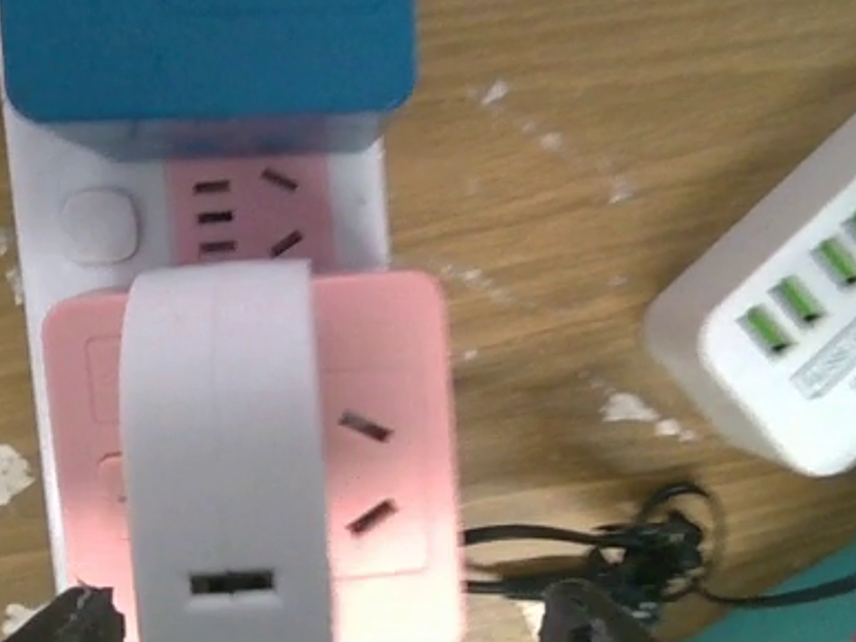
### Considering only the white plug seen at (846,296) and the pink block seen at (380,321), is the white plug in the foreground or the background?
the background

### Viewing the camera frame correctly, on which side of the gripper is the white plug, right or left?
right

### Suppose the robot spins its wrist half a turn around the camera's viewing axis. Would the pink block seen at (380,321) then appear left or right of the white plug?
right

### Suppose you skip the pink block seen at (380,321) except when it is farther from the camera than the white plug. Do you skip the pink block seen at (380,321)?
yes

